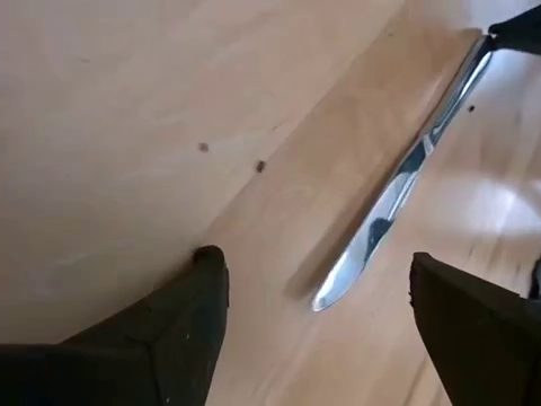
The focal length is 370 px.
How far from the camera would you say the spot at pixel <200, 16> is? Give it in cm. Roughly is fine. 9 cm
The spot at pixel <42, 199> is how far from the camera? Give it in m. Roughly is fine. 0.07 m
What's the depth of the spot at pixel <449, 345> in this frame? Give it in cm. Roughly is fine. 8 cm
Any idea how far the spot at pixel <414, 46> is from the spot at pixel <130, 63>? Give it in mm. 135 mm
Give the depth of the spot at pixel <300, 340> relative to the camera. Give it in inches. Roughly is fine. 5 in
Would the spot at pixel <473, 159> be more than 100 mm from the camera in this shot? Yep
